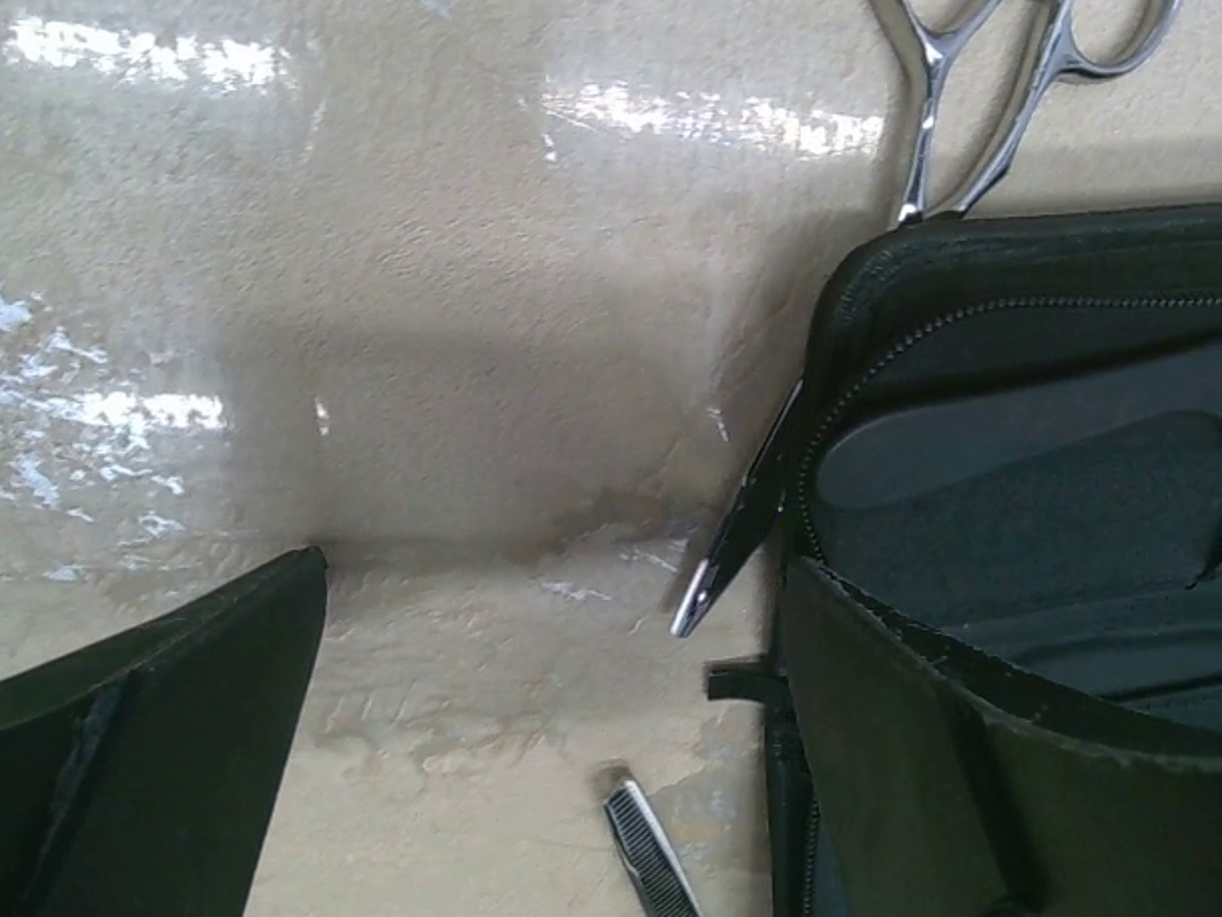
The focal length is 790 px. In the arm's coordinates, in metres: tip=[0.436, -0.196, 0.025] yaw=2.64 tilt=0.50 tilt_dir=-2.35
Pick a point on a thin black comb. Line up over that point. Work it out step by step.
Thin black comb: at (649, 857)
Going straight down, the gripper lands at: (544, 546)
Error right in the picture ≈ 0.025 m
Error up in the picture ≈ -0.087 m
Picture right, in the arm's axes = (cos(yaw), sin(yaw)) = (cos(2.64), sin(2.64)) = (-0.877, 0.481)
Picture up, in the arm's axes = (-sin(yaw), cos(yaw)) = (-0.481, -0.877)
Move = error right × picture right + error up × picture up = 0.025 × (-0.877, 0.481) + (-0.087) × (-0.481, -0.877) = (0.020, 0.088) m
New position = tip + move = (0.436, -0.196) + (0.020, 0.088) = (0.456, -0.108) m
Distance to move = √(0.020² + 0.088²) = 0.090 m
Lined up to begin with (within 0.02 m)? 0.090 ≥ 0.02, so no
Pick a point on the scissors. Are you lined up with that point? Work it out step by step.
Scissors: at (1050, 45)
Going straight down, the gripper lands at: (544, 546)
Error right in the picture ≈ 0.088 m
Error up in the picture ≈ 0.093 m
Picture right, in the arm's axes = (cos(yaw), sin(yaw)) = (cos(2.64), sin(2.64)) = (-0.877, 0.481)
Picture up, in the arm's axes = (-sin(yaw), cos(yaw)) = (-0.481, -0.877)
Move = error right × picture right + error up × picture up = 0.088 × (-0.877, 0.481) + 0.093 × (-0.481, -0.877) = (-0.122, -0.039) m
New position = tip + move = (0.436, -0.196) + (-0.122, -0.039) = (0.314, -0.235) m
Distance to move = √((-0.122)² + (-0.039)²) = 0.128 m
Lined up (within 0.02 m)? 0.128 ≥ 0.02, so no
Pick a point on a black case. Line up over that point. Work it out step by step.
Black case: at (996, 631)
Going straight down, the gripper lands at: (544, 546)
Error right in the picture ≈ 0.100 m
Error up in the picture ≈ -0.025 m
Picture right, in the arm's axes = (cos(yaw), sin(yaw)) = (cos(2.64), sin(2.64)) = (-0.877, 0.481)
Picture up, in the arm's axes = (-sin(yaw), cos(yaw)) = (-0.481, -0.877)
Move = error right × picture right + error up × picture up = 0.100 × (-0.877, 0.481) + (-0.025) × (-0.481, -0.877) = (-0.076, 0.070) m
New position = tip + move = (0.436, -0.196) + (-0.076, 0.070) = (0.360, -0.126) m
Distance to move = √((-0.076)² + 0.070²) = 0.103 m
Lined up to begin with (within 0.02 m)? 0.103 ≥ 0.02, so no
